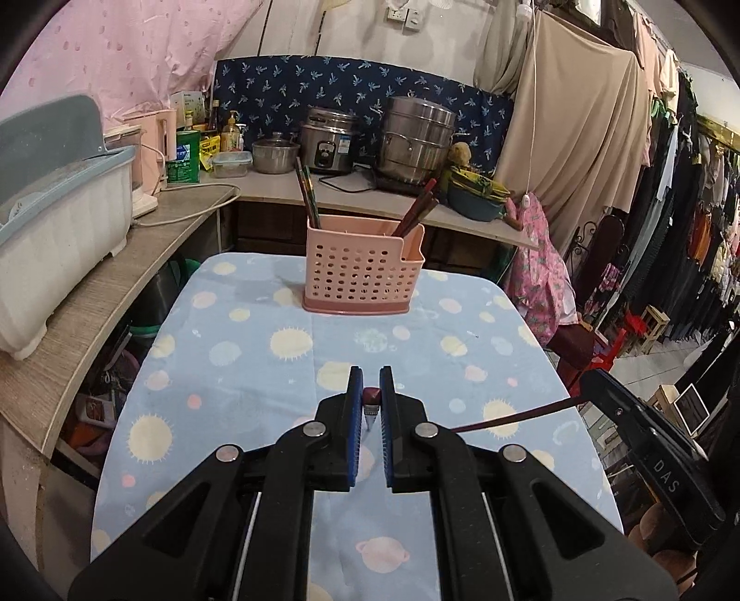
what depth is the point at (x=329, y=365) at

14.8 inches.

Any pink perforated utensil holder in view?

Yes.

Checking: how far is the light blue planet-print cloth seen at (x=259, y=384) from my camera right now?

12.9 inches.

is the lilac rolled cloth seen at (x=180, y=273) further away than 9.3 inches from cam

No lilac rolled cloth in this image.

